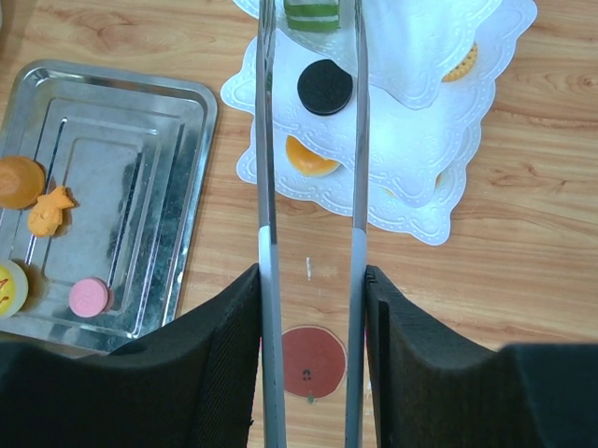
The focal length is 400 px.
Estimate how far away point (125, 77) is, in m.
0.486
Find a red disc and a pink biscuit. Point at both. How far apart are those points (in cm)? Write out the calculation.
Red disc: at (315, 357), depth: about 44.8 cm
Pink biscuit: at (90, 289), depth: about 46.0 cm
Offset across the image: about 27.0 cm
Depth offset = 46.0 - 44.8 = 1.2 cm
Total distance = sqrt(offset across the image^2 + depth offset^2) = sqrt(27.0^2 + 1.2^2) = 27.0 cm
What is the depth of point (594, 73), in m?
0.464
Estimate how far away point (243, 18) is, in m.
0.493
